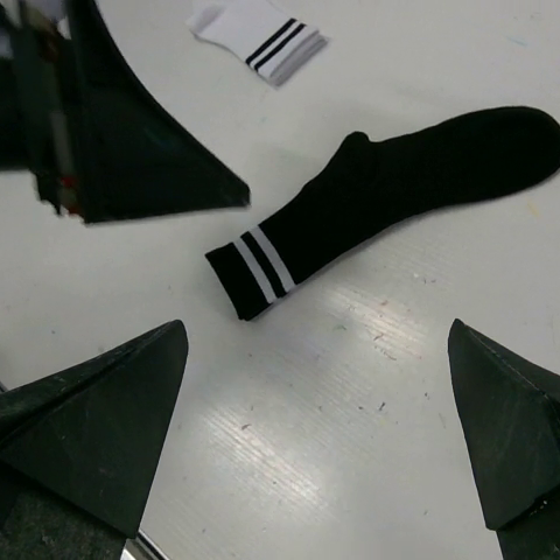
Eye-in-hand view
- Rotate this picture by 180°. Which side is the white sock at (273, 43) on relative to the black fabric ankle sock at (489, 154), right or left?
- Right.
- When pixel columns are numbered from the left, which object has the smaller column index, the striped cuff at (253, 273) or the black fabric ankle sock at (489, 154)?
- The striped cuff.
